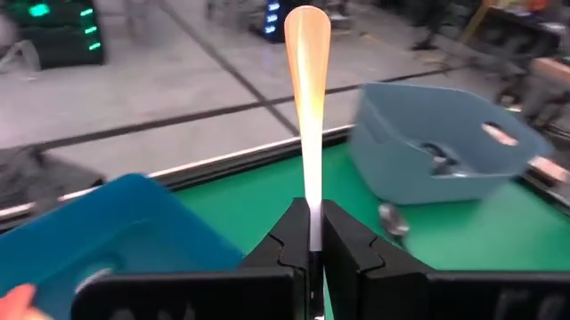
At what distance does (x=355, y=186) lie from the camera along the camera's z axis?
0.454 metres

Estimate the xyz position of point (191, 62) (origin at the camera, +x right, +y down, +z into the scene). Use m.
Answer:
(-0.828, -0.865, 2.476)

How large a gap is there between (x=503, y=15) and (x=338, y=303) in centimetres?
417.9

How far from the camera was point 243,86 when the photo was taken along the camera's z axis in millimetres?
2317

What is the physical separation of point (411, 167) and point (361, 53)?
11.162ft

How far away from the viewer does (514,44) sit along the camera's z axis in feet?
10.914

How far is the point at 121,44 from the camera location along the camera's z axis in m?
2.485

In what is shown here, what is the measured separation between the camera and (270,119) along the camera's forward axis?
202.7cm

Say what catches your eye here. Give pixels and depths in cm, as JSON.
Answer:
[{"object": "orange-handled spoon", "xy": [308, 98], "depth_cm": 11.3}]

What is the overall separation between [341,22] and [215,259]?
4.243m

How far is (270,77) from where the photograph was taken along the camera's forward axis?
2524 millimetres

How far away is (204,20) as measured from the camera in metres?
3.311

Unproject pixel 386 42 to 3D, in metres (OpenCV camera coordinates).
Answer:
(1.388, -1.693, 4.020)

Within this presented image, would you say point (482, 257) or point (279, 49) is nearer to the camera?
point (482, 257)

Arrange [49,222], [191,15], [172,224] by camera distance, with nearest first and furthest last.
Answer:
1. [49,222]
2. [172,224]
3. [191,15]

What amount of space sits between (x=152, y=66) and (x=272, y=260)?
2624mm

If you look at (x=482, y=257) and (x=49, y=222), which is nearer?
(x=49, y=222)

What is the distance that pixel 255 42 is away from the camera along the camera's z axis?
3098 mm
